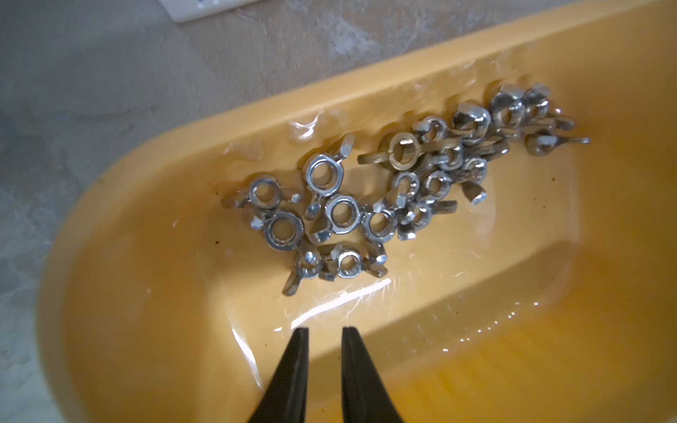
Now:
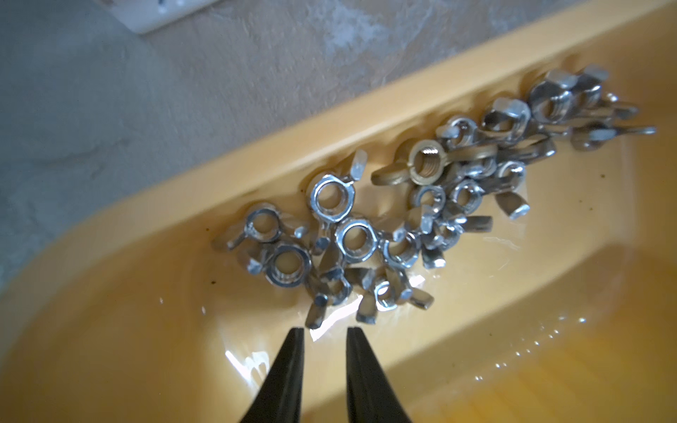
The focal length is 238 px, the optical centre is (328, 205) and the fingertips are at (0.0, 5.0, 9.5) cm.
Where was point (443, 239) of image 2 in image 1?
[415, 216]
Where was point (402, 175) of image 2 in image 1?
[382, 156]
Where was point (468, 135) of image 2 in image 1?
[440, 132]
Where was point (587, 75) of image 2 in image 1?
[535, 90]
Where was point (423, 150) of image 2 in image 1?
[401, 140]
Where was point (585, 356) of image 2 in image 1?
[536, 335]
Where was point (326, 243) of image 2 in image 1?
[317, 209]
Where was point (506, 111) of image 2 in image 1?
[469, 113]
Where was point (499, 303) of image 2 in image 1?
[465, 283]
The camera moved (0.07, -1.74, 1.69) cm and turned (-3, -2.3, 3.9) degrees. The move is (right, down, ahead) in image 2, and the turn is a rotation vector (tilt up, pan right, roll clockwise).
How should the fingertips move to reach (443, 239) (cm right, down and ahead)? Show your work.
Same point in image 1: (415, 216)
Lens distortion: small
Corrected for the turn = (415, 216) rotated by (3, 2.3, -3.9) degrees = (426, 197)
Shift in y = 197 − 239 = -42 px
Pixels from centre = 197 − 205 = -8 px
Depth = (focal length × move down − pixels from centre × move ahead) ÷ shift = (238 × (-1.74) − (-8) × 1.69) ÷ (-42) = (-414.12 − (-13.52)) ÷ (-42) = -400.6 ÷ (-42) = 9.5 cm
Right of the camera = (x − centre x) × depth ÷ focal length = (443 − 328) × 9.5 ÷ 238 = 4.6 cm
Down from the camera = (y − centre y) × depth ÷ focal length = (239 − 205) × 9.5 ÷ 238 = 1.4 cm
From the fingertips = (right, down, depth) − fingertips = (4.6, 1.4, 9.5) − (0.0, 5.0, 9.5) = (4.6, -3.6, 0.0) cm
Between the fingers? no
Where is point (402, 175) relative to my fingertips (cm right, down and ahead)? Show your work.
Same point in image 1: (382, 156)
Lens distortion: small
Corrected for the turn = (382, 156) rotated by (3, 2.3, -3.9) degrees = (389, 138)
Shift in y = 138 − 175 = -37 px
Pixels from centre = 138 − 205 = -67 px
Depth = (focal length × move down − pixels from centre × move ahead) ÷ shift = (238 × (-1.74) − (-67) × 1.69) ÷ (-37) = (-414.12 − (-113.23)) ÷ (-37) = -300.89 ÷ (-37) = 8.1 cm
Right of the camera = (x − centre x) × depth ÷ focal length = (402 − 328) × 8.1 ÷ 238 = 2.5 cm
Down from the camera = (y − centre y) × depth ÷ focal length = (175 − 205) × 8.1 ÷ 238 = -1.0 cm
From the fingertips = (right, down, depth) − fingertips = (2.5, -1.0, 8.1) − (0.0, 5.0, 9.5) = (2.5, -6.0, -1.4) cm
Between the fingers? no
